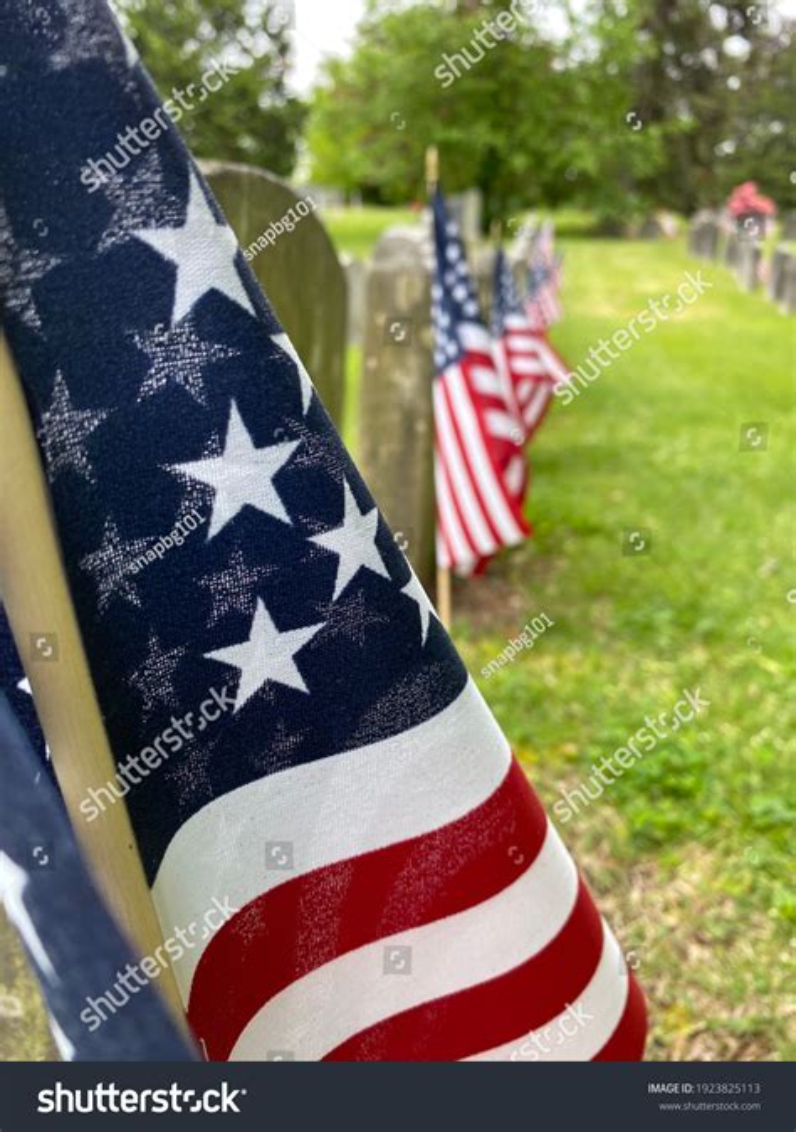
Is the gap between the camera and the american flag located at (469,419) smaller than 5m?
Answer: Yes
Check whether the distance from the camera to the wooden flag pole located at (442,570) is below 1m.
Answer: No
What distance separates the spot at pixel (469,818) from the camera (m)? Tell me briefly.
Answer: Estimated at 1.11m.
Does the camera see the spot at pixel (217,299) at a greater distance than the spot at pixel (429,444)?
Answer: No
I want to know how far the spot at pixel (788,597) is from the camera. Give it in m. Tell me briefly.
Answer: About 2.60m.
